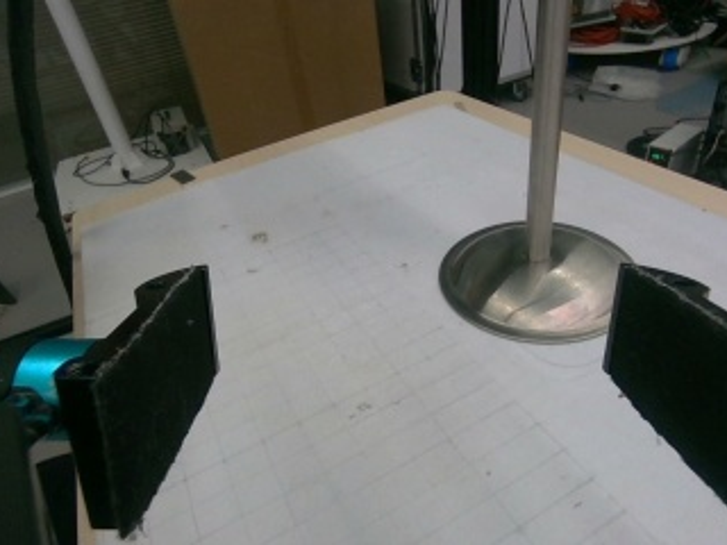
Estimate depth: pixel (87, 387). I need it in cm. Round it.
Around 6 cm
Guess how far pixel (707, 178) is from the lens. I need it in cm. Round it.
Around 156 cm
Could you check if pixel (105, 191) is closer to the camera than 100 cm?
No
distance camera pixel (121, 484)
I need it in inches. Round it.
Around 3 in
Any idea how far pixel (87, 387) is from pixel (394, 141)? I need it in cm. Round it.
Around 59 cm
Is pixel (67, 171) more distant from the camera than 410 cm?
No
